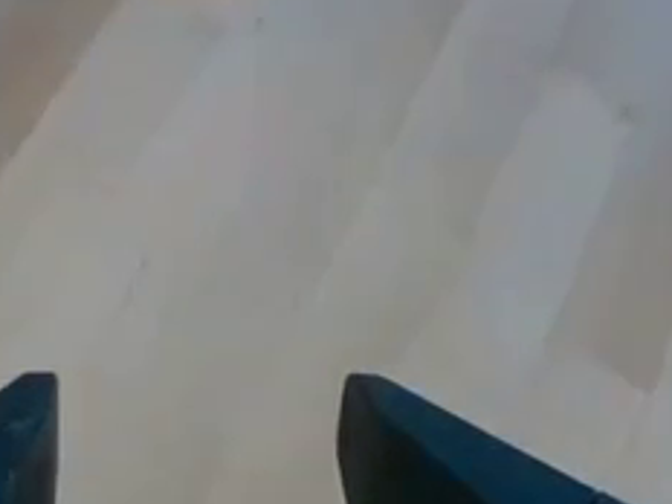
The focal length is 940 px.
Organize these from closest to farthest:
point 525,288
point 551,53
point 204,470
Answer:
point 204,470
point 525,288
point 551,53

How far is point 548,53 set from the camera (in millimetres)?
494

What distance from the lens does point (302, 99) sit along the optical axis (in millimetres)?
442

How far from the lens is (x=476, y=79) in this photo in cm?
47.4

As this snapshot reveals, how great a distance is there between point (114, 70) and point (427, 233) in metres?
0.16

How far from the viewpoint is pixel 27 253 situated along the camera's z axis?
36.8 cm

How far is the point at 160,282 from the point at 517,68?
212mm

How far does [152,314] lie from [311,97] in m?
0.13

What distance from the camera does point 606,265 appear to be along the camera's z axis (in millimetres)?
448

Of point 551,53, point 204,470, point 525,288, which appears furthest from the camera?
point 551,53

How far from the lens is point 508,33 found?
493 mm

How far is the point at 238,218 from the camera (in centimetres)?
40.5

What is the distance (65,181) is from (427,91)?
0.18m

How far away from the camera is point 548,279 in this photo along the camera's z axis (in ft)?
1.43

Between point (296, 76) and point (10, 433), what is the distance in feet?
1.23

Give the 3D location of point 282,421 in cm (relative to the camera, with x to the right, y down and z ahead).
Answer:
(-2.2, 6.6, 37.0)

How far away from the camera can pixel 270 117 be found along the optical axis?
17.03 inches

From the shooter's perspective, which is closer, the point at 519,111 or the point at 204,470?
the point at 204,470

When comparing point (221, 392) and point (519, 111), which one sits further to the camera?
point (519, 111)

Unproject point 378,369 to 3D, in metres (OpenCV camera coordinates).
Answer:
(0.015, 0.047, 0.393)

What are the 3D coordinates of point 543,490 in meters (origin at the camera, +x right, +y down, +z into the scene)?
(0.016, 0.020, 0.083)
